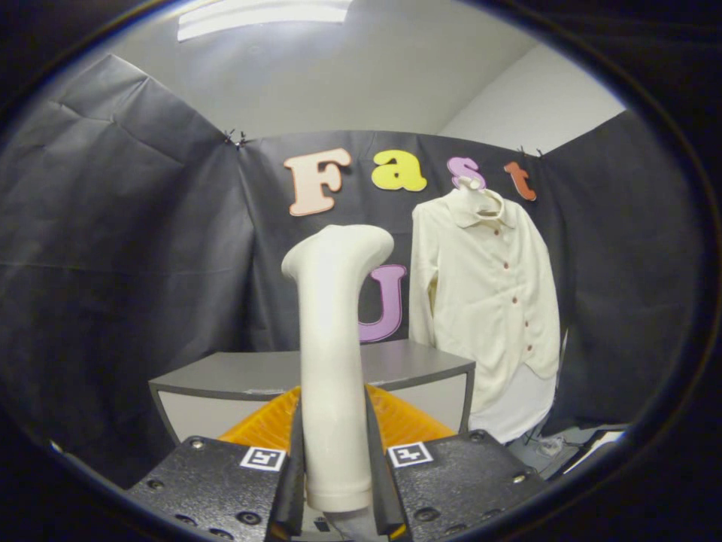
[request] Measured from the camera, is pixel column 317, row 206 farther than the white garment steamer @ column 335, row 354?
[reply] Yes.
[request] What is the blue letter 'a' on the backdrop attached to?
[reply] The letter 'a' isn't blue but yellow, and it is on the black backdrop.
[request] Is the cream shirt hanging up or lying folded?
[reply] The cream shirt is hanging up.
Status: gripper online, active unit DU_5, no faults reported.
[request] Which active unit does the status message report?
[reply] The status message reports DU_5 as the active unit.
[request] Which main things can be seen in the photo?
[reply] In view are a white object with a flared top held in a gripper, a cream shirt, colourful letters, a grey table-like unit, a black backdrop and a ceiling light.
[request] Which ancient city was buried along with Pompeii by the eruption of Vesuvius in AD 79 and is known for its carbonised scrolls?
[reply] Herculaneum
